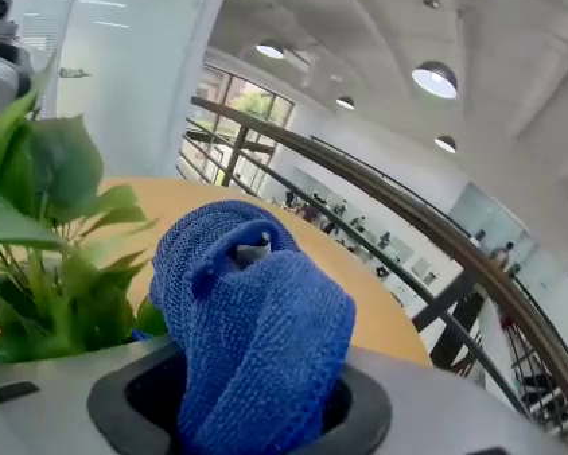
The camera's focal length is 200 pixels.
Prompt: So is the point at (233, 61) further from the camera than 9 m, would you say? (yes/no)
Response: no

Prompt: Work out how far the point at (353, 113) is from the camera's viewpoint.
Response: 6.10 m

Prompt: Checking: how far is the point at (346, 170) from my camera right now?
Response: 0.83 m

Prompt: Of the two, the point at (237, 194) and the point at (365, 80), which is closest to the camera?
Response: the point at (237, 194)

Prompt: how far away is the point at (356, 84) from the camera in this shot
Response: 5.13 m

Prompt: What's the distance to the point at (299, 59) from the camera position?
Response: 3.73 m

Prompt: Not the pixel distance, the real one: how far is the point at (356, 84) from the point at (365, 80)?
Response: 0.29 m

